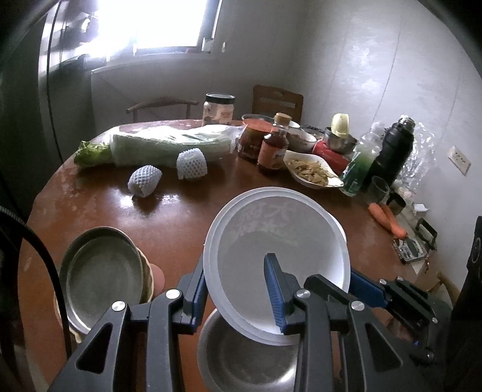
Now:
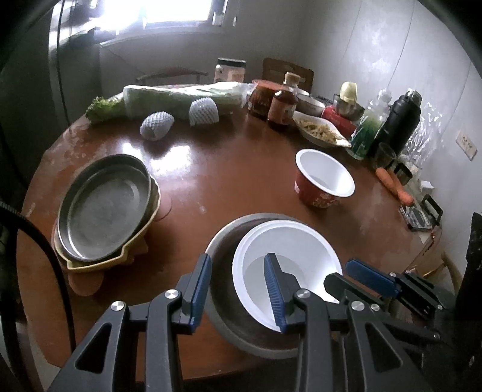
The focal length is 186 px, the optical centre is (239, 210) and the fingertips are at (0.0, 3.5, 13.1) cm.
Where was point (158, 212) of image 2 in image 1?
[154, 292]
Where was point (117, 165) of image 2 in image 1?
[108, 237]
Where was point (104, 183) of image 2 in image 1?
[97, 255]
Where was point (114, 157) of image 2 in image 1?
[104, 229]
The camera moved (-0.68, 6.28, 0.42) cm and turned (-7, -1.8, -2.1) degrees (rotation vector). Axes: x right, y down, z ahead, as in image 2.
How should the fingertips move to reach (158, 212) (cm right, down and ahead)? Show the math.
Same point in image 1: (154, 292)
Lens distortion: too large to triangulate
Depth ~ 19.1 cm
Right of the camera ~ -8.9 cm
Down from the camera ~ 0.2 cm
From the fingertips = (right, down, depth) - fingertips = (-8.9, 0.2, 19.1) - (0.0, 3.5, 13.1) = (-8.9, -3.3, 6.0) cm
Between the fingers? no
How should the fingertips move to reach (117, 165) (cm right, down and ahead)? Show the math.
Same point in image 1: (108, 237)
Lens distortion: too large to triangulate
Depth ~ 19.7 cm
Right of the camera ~ -15.7 cm
Down from the camera ~ -5.8 cm
From the fingertips = (right, down, depth) - fingertips = (-15.7, -5.8, 19.7) - (0.0, 3.5, 13.1) = (-15.7, -9.3, 6.6) cm
Between the fingers? no
